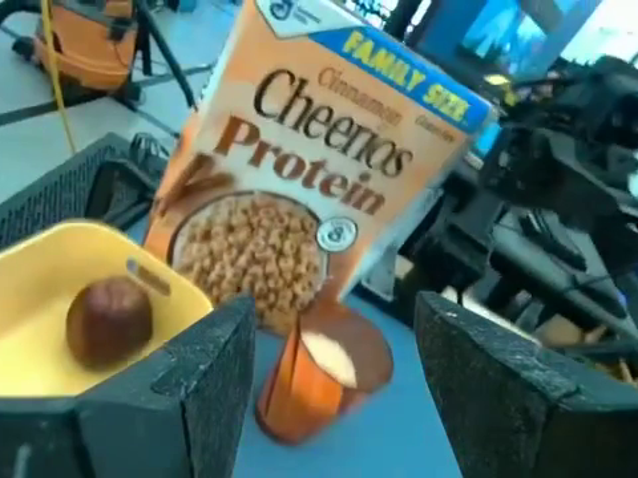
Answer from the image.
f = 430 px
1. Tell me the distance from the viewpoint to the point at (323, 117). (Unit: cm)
It's roughly 32.8 centimetres from the lens.
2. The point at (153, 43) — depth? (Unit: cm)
252.4 centimetres.
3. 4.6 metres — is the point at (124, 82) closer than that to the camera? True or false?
True.
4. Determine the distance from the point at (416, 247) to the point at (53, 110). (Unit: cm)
I'd say 199.2 centimetres.
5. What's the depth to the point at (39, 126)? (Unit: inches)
It's roughly 70.1 inches from the lens.
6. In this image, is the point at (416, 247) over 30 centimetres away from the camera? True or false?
True.
